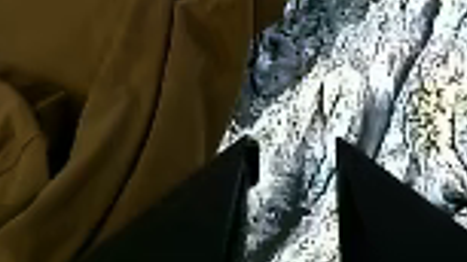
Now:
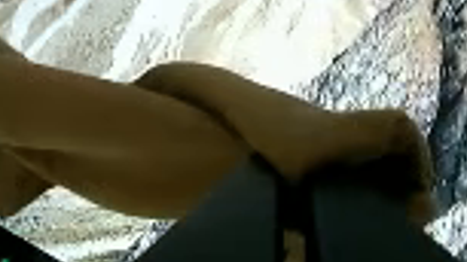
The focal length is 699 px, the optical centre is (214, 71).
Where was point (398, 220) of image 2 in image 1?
on the gripper
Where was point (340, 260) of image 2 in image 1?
on the gripper
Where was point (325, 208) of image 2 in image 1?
on the gripper
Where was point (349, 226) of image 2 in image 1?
on the gripper
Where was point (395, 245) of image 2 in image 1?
on the gripper
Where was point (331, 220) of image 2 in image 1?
on the gripper
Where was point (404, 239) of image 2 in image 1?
on the gripper
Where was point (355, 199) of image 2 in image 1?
on the gripper
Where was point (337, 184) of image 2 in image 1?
on the gripper
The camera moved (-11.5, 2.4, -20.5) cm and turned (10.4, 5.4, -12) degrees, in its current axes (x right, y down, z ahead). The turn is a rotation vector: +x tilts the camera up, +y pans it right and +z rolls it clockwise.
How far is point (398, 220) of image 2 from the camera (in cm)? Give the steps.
In image 1: it moves with the camera, so can't triangulate
Estimated depth: about 11.9 cm
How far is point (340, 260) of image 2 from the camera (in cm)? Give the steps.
In image 1: it moves with the camera, so can't triangulate
Estimated depth: about 10.9 cm
